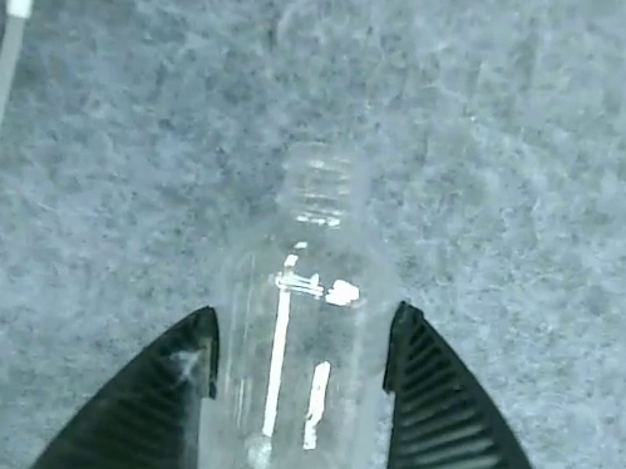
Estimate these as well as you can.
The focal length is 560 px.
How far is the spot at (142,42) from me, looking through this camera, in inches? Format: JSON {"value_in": 4.9}
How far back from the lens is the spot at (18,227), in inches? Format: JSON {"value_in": 5.4}
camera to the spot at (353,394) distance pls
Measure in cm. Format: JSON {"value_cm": 14.8}
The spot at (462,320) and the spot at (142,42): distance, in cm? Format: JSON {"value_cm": 10.4}
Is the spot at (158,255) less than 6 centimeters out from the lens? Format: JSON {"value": false}
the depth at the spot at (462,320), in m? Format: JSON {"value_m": 0.149}
